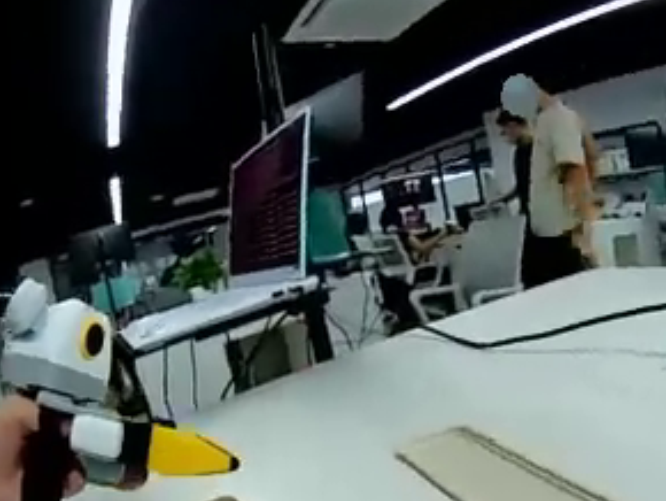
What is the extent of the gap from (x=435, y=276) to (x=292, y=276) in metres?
3.538

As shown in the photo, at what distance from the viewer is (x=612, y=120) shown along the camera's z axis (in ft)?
15.010

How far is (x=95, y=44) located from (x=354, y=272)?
2.702 metres

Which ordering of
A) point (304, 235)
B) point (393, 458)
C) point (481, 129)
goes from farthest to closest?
point (481, 129), point (304, 235), point (393, 458)

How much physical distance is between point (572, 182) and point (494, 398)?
1.776m

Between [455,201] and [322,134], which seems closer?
[322,134]

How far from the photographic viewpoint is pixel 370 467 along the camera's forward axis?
322mm

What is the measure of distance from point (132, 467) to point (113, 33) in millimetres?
3251

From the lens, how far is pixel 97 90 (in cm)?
374.5

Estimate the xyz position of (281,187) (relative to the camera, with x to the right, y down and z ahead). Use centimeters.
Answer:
(-7.9, -9.6, 72.8)

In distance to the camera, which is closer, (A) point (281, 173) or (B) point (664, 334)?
(B) point (664, 334)

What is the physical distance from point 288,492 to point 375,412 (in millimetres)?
146

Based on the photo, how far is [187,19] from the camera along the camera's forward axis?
3013 millimetres

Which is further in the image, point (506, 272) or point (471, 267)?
point (471, 267)

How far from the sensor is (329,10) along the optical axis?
9.970ft

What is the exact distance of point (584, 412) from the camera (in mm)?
314

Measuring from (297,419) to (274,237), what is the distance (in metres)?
0.331

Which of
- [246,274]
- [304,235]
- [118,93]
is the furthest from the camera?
[118,93]

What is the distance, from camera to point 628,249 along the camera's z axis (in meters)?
3.213

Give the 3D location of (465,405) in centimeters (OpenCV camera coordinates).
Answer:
(11.4, 13.4, 39.5)

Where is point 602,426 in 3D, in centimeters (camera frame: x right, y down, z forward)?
(18.8, 11.9, 28.4)

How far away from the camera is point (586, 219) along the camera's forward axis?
1891 mm

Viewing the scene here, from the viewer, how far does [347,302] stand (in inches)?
83.14
